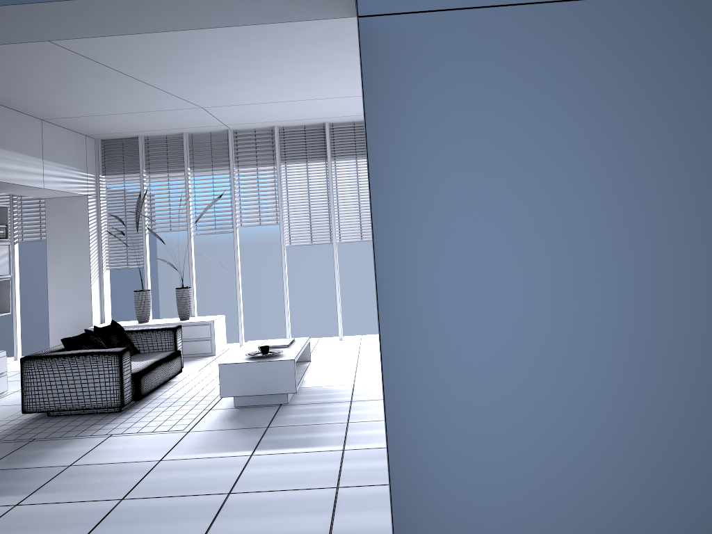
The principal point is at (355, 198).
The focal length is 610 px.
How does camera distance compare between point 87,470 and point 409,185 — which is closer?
point 409,185

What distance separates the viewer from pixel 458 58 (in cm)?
238

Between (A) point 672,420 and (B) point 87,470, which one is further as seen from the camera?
(B) point 87,470

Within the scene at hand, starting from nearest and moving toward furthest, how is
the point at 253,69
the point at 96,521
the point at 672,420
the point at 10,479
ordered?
1. the point at 672,420
2. the point at 96,521
3. the point at 10,479
4. the point at 253,69

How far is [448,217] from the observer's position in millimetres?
2338

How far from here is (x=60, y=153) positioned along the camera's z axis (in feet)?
25.4

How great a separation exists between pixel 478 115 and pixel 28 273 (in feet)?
50.5

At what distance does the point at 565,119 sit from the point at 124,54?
4.08 meters

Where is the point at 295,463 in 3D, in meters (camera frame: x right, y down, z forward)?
(-0.37, 1.64, 3.80)

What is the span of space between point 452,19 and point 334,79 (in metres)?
4.14

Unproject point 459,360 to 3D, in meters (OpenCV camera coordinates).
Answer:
(0.39, 0.61, 2.30)

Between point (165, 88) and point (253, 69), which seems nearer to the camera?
point (253, 69)

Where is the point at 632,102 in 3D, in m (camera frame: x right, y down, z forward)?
(1.06, -0.37, 2.34)

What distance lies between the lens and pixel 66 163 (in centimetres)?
789

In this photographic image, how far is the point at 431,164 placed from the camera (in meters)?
2.35

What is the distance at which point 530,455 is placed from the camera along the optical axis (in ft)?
7.45

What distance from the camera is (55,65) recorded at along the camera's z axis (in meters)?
5.37

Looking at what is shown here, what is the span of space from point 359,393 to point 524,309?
3.44 meters

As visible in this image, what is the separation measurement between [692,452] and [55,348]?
17.3ft

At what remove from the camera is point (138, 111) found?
23.9 ft

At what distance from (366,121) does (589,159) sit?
0.86 metres

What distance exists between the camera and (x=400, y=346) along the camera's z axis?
2313 mm

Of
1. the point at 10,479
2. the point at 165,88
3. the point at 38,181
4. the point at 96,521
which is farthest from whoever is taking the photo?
the point at 38,181
